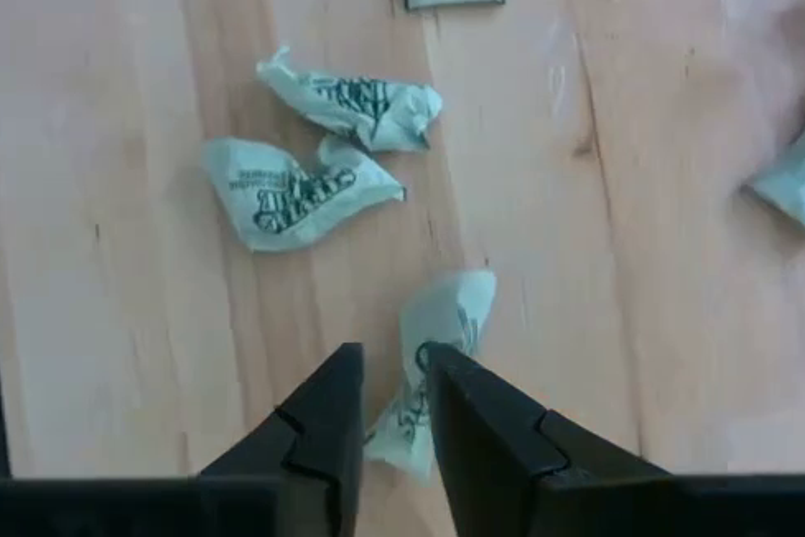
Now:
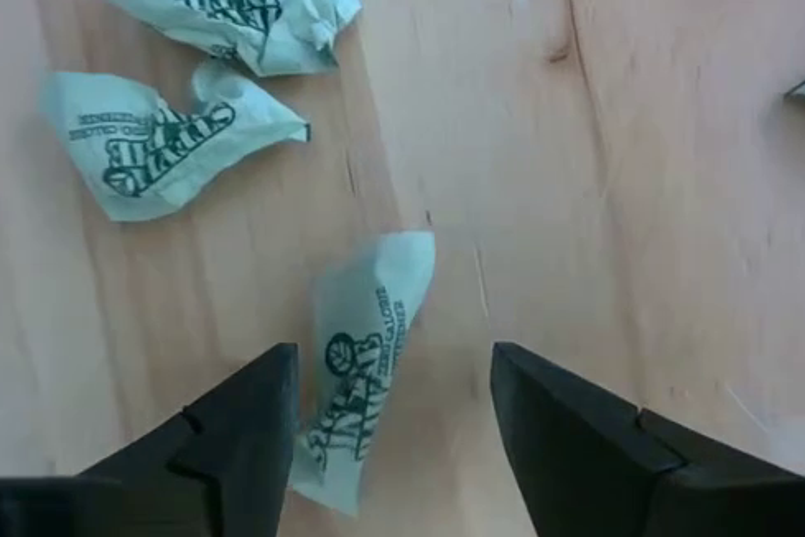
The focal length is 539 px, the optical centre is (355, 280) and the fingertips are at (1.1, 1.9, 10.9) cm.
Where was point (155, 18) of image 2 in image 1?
[302, 106]
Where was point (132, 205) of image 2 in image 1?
[271, 239]
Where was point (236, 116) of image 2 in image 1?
[356, 179]
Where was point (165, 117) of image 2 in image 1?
[301, 176]
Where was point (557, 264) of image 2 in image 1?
[579, 300]
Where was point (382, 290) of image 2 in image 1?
[463, 312]
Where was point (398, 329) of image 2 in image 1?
[473, 338]
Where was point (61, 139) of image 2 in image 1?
[219, 187]
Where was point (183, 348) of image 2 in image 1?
[295, 347]
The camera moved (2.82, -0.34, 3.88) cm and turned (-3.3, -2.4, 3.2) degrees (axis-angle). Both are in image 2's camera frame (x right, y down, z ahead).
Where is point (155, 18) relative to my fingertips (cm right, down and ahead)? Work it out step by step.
In image 1: (302, 106)
Lens distortion: small
Corrected for the turn = (302, 106) rotated by (3.3, 2.4, -3.2) degrees = (313, 74)
Disparity in x = 313 - 155 = 158 px
Pixels from centre = 313 - 355 = -42 px
Depth = (focal length × move right - pixels from centre × move ahead) / disparity = (539 × 2.82 - (-42) × 3.88) / 158 = (1519.98 - (-162.96)) / 158 = 1682.94 / 158 = 10.7 cm
Right of the camera = (x - centre x) × depth / focal length = (155 - 355) × 10.7 / 539 = -4.0 cm
Down from the camera = (y - centre y) × depth / focal length = (18 - 280) × 10.7 / 539 = -5.2 cm
Offset = (right, down, depth) - fingertips = (-4.0, -5.2, 10.7) - (1.1, 1.9, 10.9) = (-5.1, -7.1, -0.2) cm
Between the fingers? no
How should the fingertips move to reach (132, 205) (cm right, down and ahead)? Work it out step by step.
In image 1: (271, 239)
Lens distortion: small
Corrected for the turn = (271, 239) rotated by (3.3, 2.4, -3.2) degrees = (291, 212)
Disparity in x = 291 - 132 = 159 px
Pixels from centre = 291 - 355 = -64 px
Depth = (focal length × move right - pixels from centre × move ahead) / disparity = (539 × 2.82 - (-64) × 3.88) / 159 = (1519.98 - (-248.32)) / 159 = 1768.3 / 159 = 11.1 cm
Right of the camera = (x - centre x) × depth / focal length = (132 - 355) × 11.1 / 539 = -4.6 cm
Down from the camera = (y - centre y) × depth / focal length = (205 - 280) × 11.1 / 539 = -1.5 cm
Offset = (right, down, depth) - fingertips = (-4.6, -1.5, 11.1) - (1.1, 1.9, 10.9) = (-5.7, -3.4, 0.2) cm
Between the fingers? no
